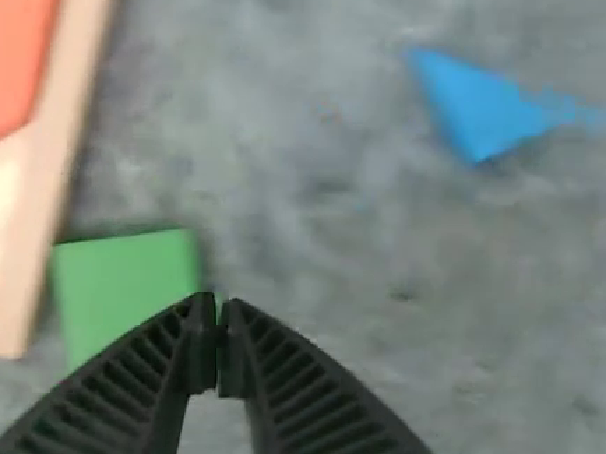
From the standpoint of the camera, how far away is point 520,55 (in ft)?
0.612

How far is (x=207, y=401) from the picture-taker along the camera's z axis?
0.598 feet

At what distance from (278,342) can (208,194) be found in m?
0.070

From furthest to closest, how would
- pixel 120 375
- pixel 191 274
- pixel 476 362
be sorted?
pixel 476 362 > pixel 191 274 > pixel 120 375

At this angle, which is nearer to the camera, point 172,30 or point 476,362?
point 172,30

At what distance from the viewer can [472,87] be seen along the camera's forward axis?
0.583 feet

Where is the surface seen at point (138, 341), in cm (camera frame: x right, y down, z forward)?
(-2.9, 2.0, 11.0)

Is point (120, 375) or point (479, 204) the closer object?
point (120, 375)

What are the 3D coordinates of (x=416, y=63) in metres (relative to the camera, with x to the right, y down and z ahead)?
(0.032, -0.046, 0.182)

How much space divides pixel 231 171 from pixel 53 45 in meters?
0.057

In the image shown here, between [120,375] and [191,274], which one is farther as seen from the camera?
[191,274]

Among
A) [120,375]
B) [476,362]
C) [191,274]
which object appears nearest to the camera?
[120,375]

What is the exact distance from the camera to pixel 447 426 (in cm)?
19.4

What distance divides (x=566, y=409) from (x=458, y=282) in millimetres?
51

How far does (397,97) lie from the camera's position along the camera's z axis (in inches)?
7.17

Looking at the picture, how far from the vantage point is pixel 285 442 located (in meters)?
0.091

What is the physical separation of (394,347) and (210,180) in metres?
0.072

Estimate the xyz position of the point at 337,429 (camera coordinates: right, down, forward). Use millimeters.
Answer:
(5, 30, 96)

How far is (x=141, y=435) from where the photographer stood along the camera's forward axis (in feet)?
0.295

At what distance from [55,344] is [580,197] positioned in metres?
0.157

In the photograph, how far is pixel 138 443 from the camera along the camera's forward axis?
89mm

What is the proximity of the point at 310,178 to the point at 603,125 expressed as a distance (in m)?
0.087

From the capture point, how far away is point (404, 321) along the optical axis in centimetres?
18.9
